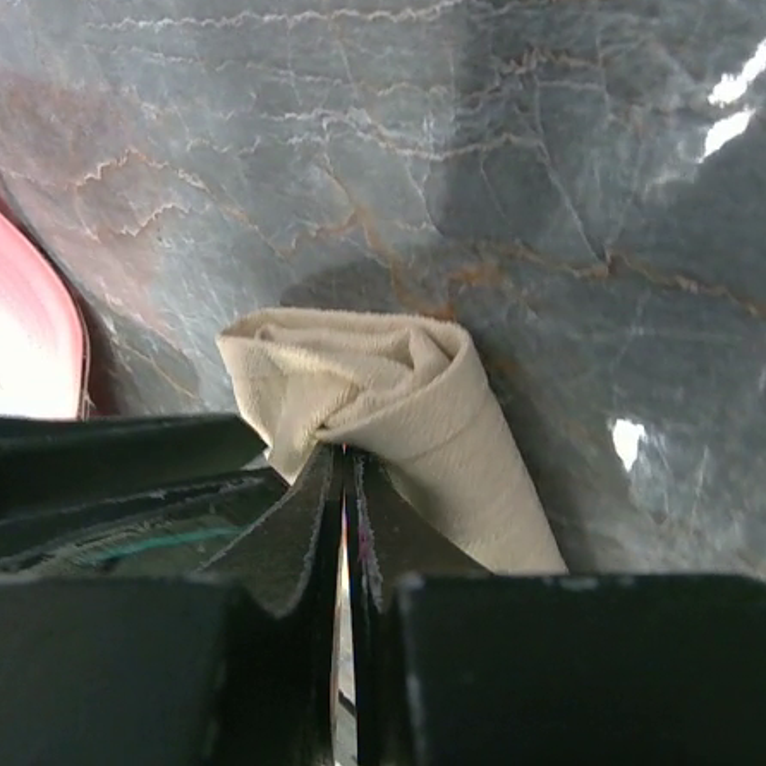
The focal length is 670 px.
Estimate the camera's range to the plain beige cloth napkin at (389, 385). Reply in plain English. Looking through the camera, the plain beige cloth napkin at (389, 385) is about 128 millimetres away.
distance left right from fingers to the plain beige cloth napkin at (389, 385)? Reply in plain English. In the left-right direction, the plain beige cloth napkin at (389, 385) is displaced from the claw by 9 millimetres right.
